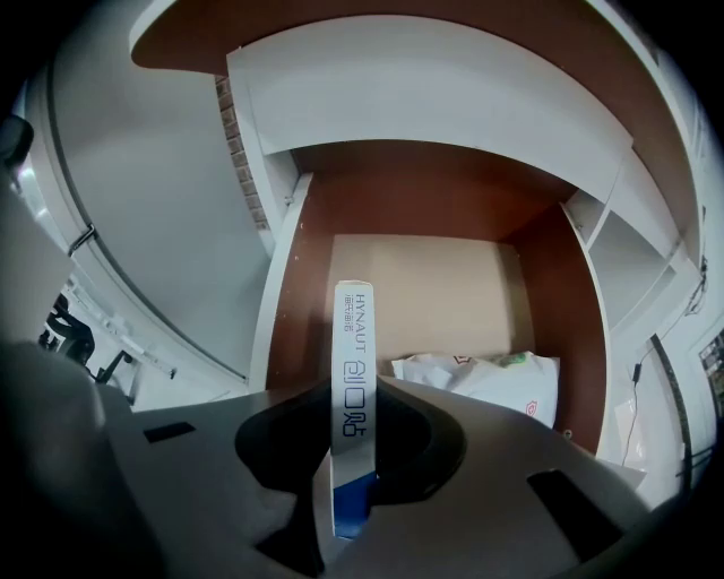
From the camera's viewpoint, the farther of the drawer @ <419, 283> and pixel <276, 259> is the drawer @ <419, 283>.
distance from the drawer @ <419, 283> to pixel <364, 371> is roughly 146 millimeters
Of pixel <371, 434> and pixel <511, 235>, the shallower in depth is pixel <371, 434>.
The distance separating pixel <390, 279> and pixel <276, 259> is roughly 138 millimeters.
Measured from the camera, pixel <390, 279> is 212 millimeters away.
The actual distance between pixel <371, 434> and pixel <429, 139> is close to 175 millimeters.
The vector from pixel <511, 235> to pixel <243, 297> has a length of 761 millimeters.
